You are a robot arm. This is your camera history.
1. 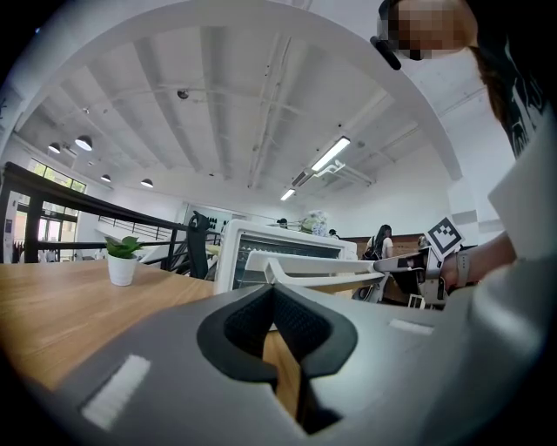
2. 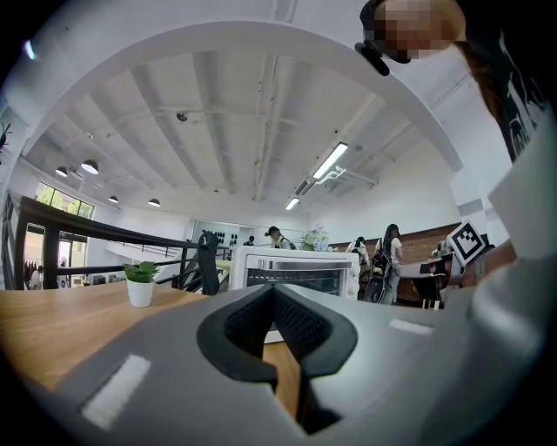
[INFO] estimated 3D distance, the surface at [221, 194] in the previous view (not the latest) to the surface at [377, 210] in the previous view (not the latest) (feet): 19.1
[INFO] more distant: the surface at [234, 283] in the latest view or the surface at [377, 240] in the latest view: surface at [377, 240] in the latest view
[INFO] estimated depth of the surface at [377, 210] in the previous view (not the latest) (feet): 8.9
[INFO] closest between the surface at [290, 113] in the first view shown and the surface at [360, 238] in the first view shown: surface at [290, 113] in the first view shown
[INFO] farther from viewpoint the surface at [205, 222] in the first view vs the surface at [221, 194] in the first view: surface at [221, 194] in the first view
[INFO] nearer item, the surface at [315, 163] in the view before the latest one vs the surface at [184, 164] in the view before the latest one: surface at [315, 163] in the view before the latest one
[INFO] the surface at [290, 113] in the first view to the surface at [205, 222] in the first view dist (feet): 8.7
